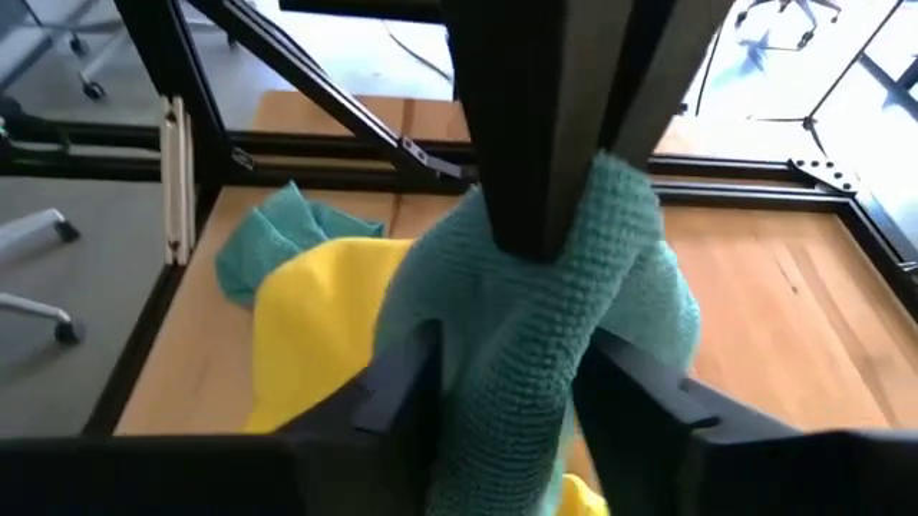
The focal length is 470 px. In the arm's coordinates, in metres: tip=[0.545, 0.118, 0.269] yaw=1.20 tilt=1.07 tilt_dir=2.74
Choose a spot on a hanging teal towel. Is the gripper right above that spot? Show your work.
Hanging teal towel: pixel (575, 316)
Going straight down, the gripper lands at: (512, 337)
Gap right in the image ≈ 0.005 m
Gap up in the image ≈ -0.014 m (measured in the arm's xy plane; from this camera angle, the point appears above the landing spot)
Image right, in the arm's axes = (cos(yaw), sin(yaw)) = (cos(1.20), sin(1.20)) = (0.362, 0.932)
Image up, in the arm's axes = (-sin(yaw), cos(yaw)) = (-0.932, 0.362)
Move = gap right × image right + gap up × image up = 0.005 × (0.362, 0.932) + (-0.014) × (-0.932, 0.362) = (0.015, 0.000) m
Goal = tip + move = (0.545, 0.118) + (0.015, 0.000) = (0.560, 0.118) m
Length of the move = √(0.015² + 0.000²) = 0.015 m
Lined up (within 0.02 m)? 0.015 < 0.02, so yes
